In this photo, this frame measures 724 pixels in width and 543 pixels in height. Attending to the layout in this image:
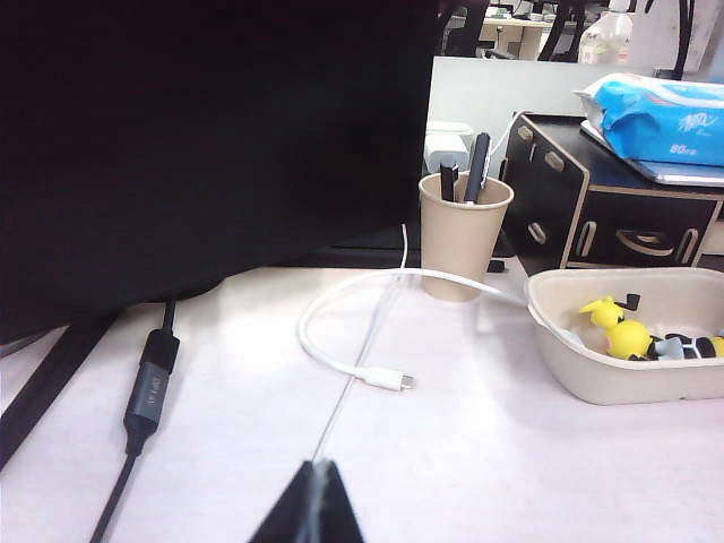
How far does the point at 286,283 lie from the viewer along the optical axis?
1.477 feet

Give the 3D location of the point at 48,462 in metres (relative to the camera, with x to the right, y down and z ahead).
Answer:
(-0.174, 0.102, 0.277)

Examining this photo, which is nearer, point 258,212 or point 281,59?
point 281,59

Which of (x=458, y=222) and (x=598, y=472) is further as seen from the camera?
(x=458, y=222)

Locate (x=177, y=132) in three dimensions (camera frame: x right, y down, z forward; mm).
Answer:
(-110, -79, 290)

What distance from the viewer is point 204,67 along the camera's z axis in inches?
11.11

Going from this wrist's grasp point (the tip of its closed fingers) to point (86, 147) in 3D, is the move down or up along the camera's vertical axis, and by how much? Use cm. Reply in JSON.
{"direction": "up", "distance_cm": 10.2}

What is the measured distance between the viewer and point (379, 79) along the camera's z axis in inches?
14.16

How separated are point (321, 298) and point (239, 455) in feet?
0.520

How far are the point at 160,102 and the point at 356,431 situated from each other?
8.49 inches

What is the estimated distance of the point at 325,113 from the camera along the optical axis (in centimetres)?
34.5

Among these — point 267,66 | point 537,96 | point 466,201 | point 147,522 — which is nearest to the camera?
point 147,522

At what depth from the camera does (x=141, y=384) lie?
0.303 meters

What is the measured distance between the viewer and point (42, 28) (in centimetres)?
23.0

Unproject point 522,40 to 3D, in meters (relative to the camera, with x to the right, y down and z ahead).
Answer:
(1.020, -1.579, 3.501)

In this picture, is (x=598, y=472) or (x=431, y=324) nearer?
(x=598, y=472)

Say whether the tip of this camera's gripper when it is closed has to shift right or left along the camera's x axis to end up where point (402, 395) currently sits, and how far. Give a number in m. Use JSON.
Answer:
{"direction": "right", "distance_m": 0.029}

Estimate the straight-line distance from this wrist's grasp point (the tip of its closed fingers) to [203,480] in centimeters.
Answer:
20.8

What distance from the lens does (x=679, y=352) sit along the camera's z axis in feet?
1.139

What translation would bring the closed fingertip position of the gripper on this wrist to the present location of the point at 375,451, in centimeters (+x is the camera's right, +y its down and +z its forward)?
(1.1, 6.5, 20.0)

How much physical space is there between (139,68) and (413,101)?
0.197 metres

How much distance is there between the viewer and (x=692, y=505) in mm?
275

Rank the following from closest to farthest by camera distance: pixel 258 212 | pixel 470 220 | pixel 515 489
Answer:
pixel 515 489 < pixel 258 212 < pixel 470 220

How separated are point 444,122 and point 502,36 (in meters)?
3.358

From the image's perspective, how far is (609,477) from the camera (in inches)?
11.33

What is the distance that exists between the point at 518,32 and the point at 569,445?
371.5cm

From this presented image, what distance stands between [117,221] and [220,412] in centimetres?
12.8
